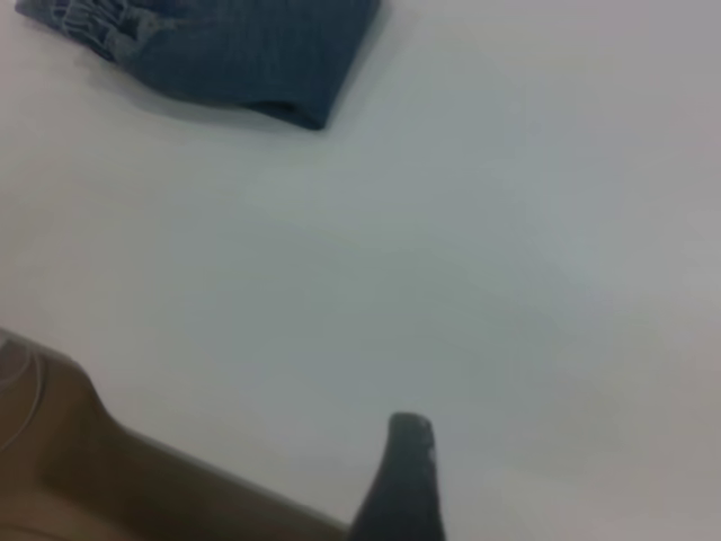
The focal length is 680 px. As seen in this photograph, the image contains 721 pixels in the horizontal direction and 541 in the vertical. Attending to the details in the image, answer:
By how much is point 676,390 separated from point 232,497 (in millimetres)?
271

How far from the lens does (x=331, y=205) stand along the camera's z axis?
0.49m

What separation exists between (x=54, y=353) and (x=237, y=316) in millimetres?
115

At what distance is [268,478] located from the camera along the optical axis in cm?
39.3

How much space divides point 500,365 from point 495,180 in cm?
14.4

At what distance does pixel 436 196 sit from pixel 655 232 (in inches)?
5.94

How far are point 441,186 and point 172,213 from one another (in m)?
0.19

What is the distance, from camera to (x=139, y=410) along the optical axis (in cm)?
41.3

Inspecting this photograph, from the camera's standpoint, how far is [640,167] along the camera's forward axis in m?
0.50

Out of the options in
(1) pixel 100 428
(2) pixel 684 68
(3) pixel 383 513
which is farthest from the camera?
(2) pixel 684 68

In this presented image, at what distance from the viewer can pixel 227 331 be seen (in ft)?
1.44

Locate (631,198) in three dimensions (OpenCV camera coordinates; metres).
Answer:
(0.196, -0.055, 0.489)

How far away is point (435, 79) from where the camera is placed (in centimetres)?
54.9

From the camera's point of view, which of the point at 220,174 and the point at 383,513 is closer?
the point at 383,513

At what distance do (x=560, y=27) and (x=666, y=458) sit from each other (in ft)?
1.18

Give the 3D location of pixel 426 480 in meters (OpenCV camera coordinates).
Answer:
(0.011, 0.030, 0.100)

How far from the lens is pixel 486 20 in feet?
1.91

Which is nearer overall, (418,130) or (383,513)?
(383,513)

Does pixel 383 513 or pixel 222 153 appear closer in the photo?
pixel 383 513

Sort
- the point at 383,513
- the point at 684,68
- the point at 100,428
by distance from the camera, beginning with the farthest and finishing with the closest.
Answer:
1. the point at 684,68
2. the point at 100,428
3. the point at 383,513

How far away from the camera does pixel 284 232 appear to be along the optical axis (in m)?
0.48

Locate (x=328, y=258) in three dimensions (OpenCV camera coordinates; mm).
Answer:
(-18, -12, 465)

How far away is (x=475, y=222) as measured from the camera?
1.574 ft
